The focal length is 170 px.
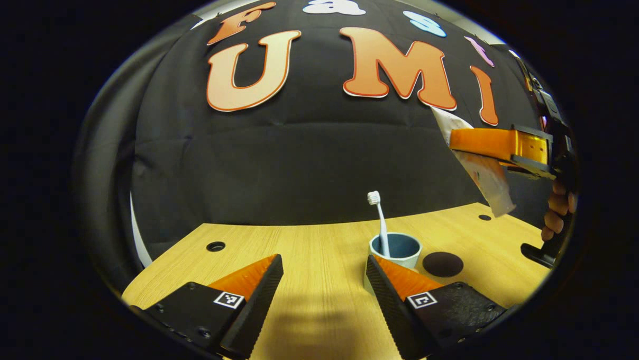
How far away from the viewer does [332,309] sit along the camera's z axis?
0.18 m

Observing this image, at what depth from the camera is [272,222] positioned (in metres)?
0.49

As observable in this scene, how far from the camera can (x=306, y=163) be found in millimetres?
441

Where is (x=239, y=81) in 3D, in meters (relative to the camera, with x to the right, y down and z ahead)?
(-0.229, -0.323, 0.370)

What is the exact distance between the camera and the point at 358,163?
0.44 meters

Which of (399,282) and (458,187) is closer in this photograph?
(399,282)

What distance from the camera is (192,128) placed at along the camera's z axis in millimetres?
407

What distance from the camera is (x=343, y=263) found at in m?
0.31

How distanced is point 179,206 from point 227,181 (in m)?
0.25

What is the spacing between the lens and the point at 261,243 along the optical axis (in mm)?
399

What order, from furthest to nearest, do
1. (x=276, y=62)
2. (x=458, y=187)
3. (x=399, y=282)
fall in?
(x=458, y=187) → (x=276, y=62) → (x=399, y=282)

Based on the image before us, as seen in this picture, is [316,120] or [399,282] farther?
[316,120]

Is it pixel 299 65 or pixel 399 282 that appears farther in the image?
pixel 299 65

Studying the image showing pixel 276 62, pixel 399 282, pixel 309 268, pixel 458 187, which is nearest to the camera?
pixel 399 282

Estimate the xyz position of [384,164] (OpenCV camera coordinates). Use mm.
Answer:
(178, -48, 441)

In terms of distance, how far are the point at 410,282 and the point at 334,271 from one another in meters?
0.24

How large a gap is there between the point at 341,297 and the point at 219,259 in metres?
0.29

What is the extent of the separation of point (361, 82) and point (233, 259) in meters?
0.59

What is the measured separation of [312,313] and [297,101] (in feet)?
1.66

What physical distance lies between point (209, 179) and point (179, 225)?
9.67 inches

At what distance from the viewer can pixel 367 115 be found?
1.317 feet

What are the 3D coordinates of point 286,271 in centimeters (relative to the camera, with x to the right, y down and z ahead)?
(-6.6, 20.7, 29.0)

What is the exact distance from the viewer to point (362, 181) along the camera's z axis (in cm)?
45.5
